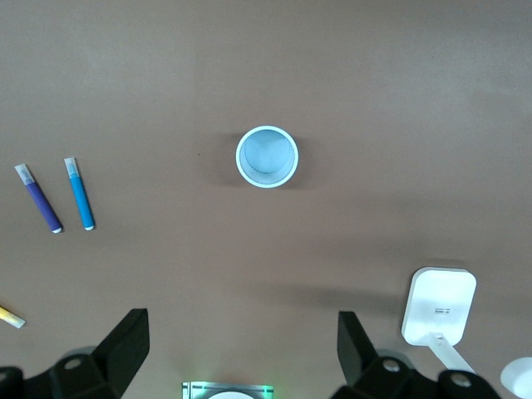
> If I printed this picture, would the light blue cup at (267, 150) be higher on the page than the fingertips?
Yes.
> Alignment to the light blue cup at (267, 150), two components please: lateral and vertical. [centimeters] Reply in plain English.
For a straight-on approach to the light blue cup at (267, 150), shift the end effector 1.3 centimeters to the right and 10.1 centimeters up.
